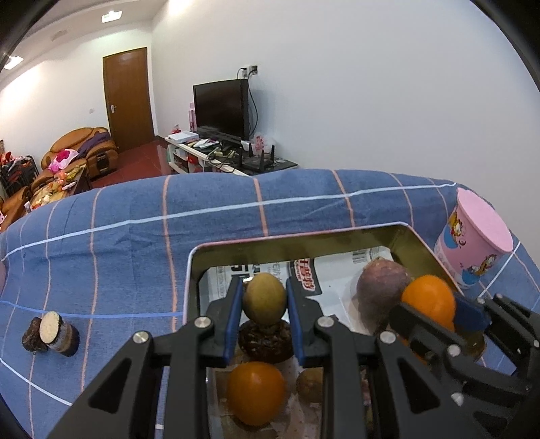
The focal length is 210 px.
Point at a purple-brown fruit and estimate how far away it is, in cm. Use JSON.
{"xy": [383, 281], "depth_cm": 12.4}
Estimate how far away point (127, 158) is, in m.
2.792
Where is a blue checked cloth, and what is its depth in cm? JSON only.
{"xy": [102, 258], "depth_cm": 15.8}
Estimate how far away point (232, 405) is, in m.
0.082
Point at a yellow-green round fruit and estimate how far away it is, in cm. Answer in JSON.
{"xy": [265, 296], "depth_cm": 10.3}
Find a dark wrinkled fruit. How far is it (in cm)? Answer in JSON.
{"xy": [265, 343], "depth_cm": 10.6}
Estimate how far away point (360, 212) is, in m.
0.197
